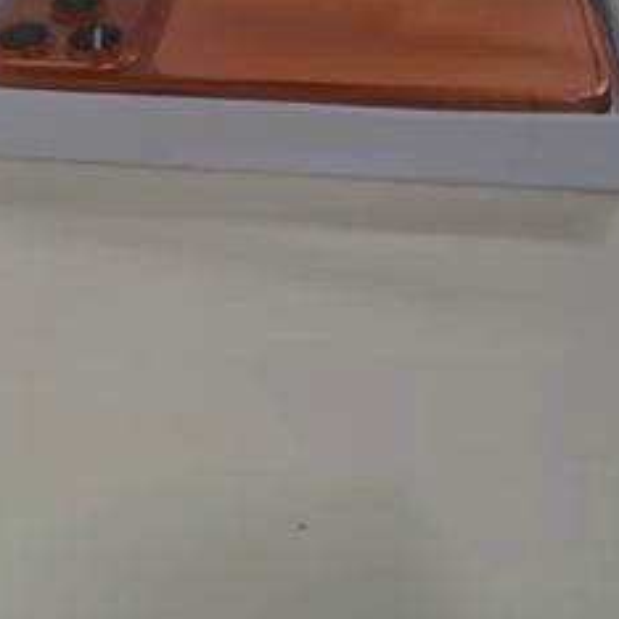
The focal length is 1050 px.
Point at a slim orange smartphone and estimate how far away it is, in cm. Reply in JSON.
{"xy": [363, 27], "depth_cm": 26.9}
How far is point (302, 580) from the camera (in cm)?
16.5
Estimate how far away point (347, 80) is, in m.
0.25
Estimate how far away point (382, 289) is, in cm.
22.0
